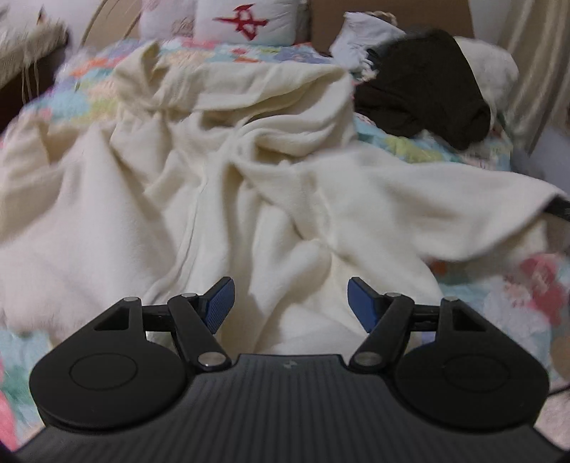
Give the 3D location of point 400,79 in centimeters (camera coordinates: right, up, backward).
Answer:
(25.1, 31.8, -49.7)

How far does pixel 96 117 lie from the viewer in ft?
1.258

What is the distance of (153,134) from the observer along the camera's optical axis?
322 millimetres

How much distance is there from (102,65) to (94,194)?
63.4 centimetres

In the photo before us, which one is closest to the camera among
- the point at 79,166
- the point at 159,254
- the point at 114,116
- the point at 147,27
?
the point at 159,254

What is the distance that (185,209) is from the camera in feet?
0.859

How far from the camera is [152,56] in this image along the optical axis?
28.5 cm

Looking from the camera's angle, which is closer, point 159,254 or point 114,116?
point 159,254

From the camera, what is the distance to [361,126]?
16.63 inches

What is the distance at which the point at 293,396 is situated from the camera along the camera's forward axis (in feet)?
0.164

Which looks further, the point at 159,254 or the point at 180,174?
the point at 180,174

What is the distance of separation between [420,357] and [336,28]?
0.924 meters

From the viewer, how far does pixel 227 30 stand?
674 mm

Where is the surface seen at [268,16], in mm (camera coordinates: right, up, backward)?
(-63, 642, -647)

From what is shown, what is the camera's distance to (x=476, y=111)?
41.6 centimetres

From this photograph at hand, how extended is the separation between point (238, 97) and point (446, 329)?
0.339 m

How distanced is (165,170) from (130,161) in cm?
5.2
